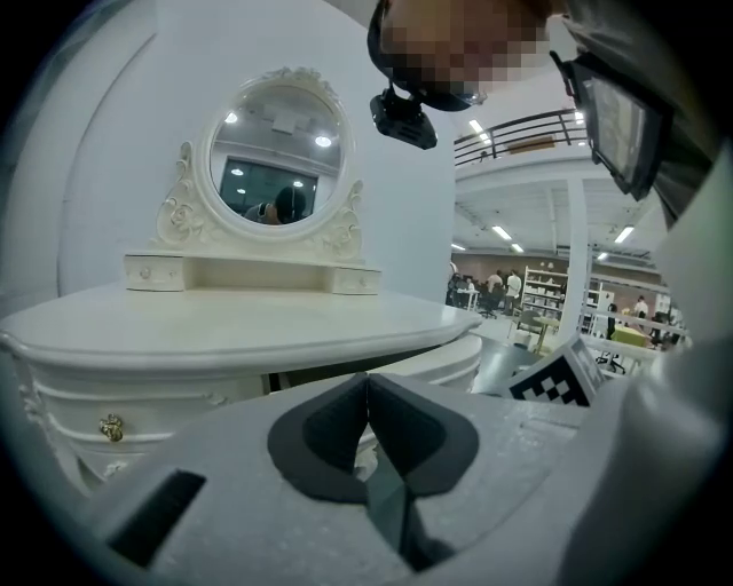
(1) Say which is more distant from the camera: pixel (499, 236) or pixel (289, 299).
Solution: pixel (499, 236)
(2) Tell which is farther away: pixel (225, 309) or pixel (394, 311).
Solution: pixel (394, 311)
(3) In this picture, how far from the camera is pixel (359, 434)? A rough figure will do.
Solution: 9 cm
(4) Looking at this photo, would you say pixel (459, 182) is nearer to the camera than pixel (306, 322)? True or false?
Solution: false
